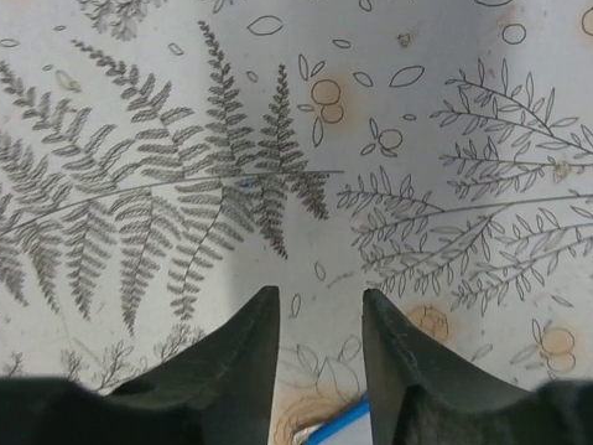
Depth check: which is nearer the camera, the point at (268, 278) or the point at (270, 290)?

the point at (270, 290)

Along the viewing direction, how far away is the point at (398, 273) in cm? A rough figure will do.

around 16 centimeters

Estimate the camera's range to the point at (167, 155). Answer in cm. A rough figure will do.

around 16 centimeters

How far away does the point at (212, 186) sit from the point where this was shot in cm? A rough figure will do.

around 16 centimeters

Please report the distance between the lens and the point at (45, 253). Answer in cm. A rough figure will do.

around 18 centimeters

Where along the depth axis is the point at (81, 257), counting from the camera in cm? A rough figure will do.

around 18 centimeters

I'd like to know the distance between the point at (167, 155) and the point at (45, 253). Answer in cm. A rough figure will do.

around 6 centimeters

